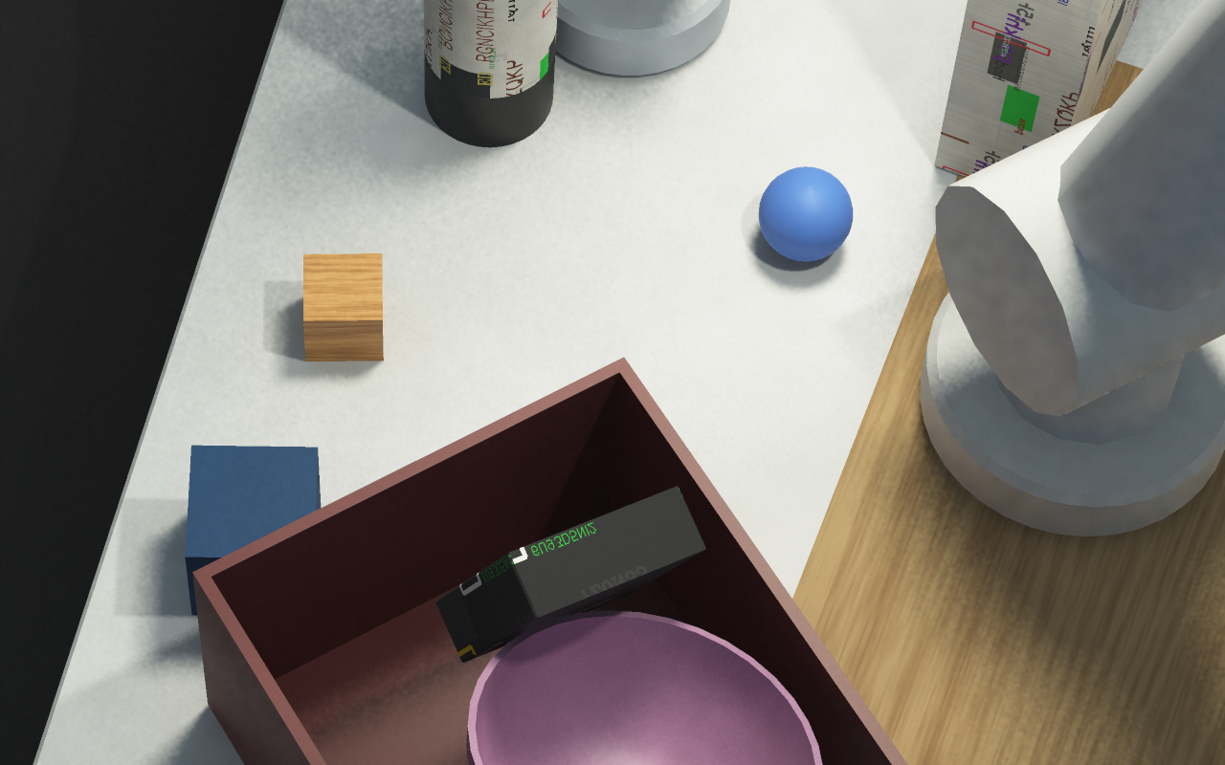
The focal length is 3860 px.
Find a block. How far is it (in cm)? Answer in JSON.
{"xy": [343, 307], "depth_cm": 169.4}
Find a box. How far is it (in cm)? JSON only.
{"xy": [570, 573], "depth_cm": 148.7}
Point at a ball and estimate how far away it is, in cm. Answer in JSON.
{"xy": [806, 213], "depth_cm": 172.3}
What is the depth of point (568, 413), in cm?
158.7
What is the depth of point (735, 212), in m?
1.77
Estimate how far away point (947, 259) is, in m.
1.63
